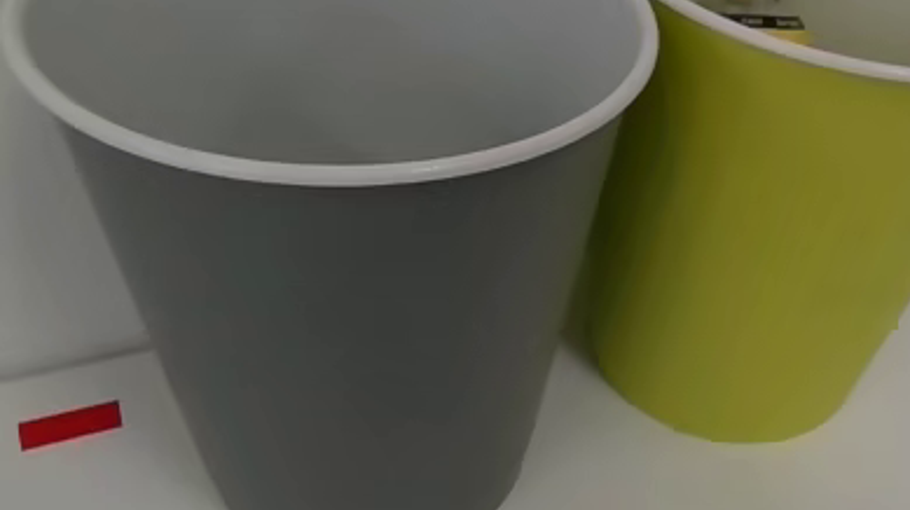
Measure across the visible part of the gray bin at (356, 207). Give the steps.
True size ≈ 19.2 cm
Edge pixels: (139, 300), (654, 48)
Apparent size = √((654 − 139)² + (300 − 48)²) = 573 px
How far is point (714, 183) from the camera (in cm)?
37.0
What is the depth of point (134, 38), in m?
0.34
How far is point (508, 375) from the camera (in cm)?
34.1
